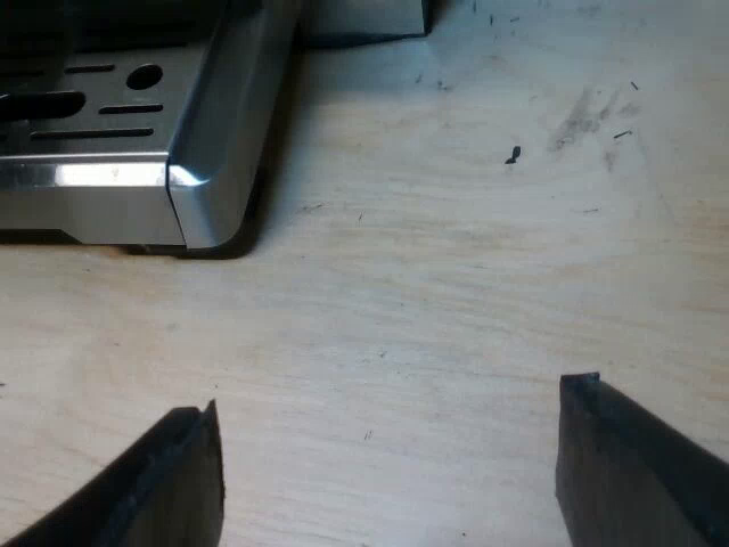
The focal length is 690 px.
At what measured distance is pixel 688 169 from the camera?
13.43 inches

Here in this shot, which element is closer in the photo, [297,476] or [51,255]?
[297,476]

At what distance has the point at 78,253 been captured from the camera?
37.4 cm

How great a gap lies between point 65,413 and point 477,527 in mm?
192

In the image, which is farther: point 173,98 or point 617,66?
point 617,66

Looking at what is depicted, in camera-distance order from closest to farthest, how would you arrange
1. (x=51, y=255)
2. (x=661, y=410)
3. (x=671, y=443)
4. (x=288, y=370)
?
(x=671, y=443), (x=661, y=410), (x=288, y=370), (x=51, y=255)

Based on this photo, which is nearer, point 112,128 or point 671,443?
point 671,443

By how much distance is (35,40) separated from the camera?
1.281 ft

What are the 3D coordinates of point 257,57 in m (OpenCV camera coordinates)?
(-0.061, -0.120, 0.366)

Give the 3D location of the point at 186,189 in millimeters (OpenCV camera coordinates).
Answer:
(-86, -44, 318)

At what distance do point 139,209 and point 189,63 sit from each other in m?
0.082

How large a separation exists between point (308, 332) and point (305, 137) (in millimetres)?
129

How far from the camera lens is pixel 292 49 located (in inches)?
17.36

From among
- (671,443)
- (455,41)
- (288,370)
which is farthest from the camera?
(455,41)

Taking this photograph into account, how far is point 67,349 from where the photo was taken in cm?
34.1

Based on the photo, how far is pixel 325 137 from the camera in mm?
394

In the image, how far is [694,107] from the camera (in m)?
0.362

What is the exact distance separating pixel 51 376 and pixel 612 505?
0.993 ft

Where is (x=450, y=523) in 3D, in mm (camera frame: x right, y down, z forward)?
(29, 91, 267)

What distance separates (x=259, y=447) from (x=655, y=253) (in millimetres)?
196

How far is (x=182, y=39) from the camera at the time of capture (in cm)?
36.8

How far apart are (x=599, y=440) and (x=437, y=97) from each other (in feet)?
1.071

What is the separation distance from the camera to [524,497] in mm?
268
